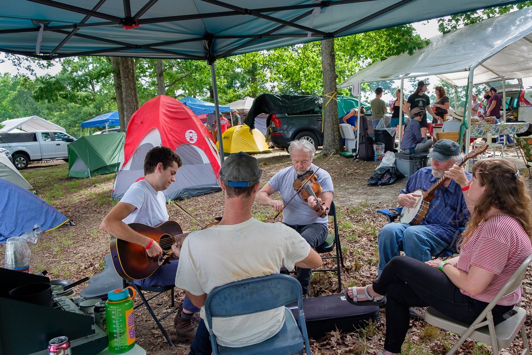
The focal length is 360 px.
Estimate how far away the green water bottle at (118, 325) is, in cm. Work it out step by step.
Endpoints: (118, 288), (122, 353)
Real size ≈ 30.9 cm
Size in the image = √((122 − 118)² + (353 − 288)²) = 65 px
Distance from the camera = focal length × real size / size in the image = 360 × 30.9 / 65 = 171.1 cm
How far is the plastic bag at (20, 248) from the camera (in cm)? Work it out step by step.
Endpoints: (36, 224), (21, 271)
Real size ≈ 37.6 cm
Size in the image = √((36 − 21)² + (271 − 224)²) = 49 px
Distance from the camera = focal length × real size / size in the image = 360 × 37.6 / 49 = 276.2 cm
